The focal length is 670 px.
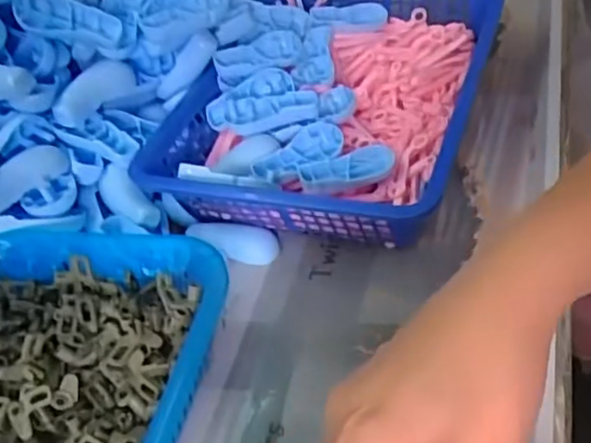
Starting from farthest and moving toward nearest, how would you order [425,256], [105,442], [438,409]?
[425,256]
[105,442]
[438,409]

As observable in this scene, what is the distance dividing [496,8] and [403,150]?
15.7 centimetres

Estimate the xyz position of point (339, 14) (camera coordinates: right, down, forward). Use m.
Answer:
(0.040, -0.179, 0.596)

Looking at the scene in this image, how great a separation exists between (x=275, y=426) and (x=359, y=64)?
318mm

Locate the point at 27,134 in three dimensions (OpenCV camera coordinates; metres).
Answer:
(-0.181, -0.058, 0.494)

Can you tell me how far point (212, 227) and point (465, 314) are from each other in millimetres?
271

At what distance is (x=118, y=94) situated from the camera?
1.728ft

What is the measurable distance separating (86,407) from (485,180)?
1.016 ft

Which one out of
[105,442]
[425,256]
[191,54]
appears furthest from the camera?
[191,54]

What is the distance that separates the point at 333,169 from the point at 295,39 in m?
0.136

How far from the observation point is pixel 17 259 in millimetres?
460

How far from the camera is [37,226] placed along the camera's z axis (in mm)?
456

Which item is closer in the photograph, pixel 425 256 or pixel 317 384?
pixel 317 384

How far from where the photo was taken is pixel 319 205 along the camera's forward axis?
0.413m

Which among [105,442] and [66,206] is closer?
[105,442]

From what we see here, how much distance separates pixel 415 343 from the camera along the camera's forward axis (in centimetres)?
24.5

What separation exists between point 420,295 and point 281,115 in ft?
0.558

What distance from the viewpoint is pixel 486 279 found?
0.257m

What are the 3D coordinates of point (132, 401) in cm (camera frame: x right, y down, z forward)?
(-9.2, 10.3, 38.6)

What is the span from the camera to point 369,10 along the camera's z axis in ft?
1.980

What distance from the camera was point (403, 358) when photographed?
0.242 m

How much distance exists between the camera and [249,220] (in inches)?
19.03
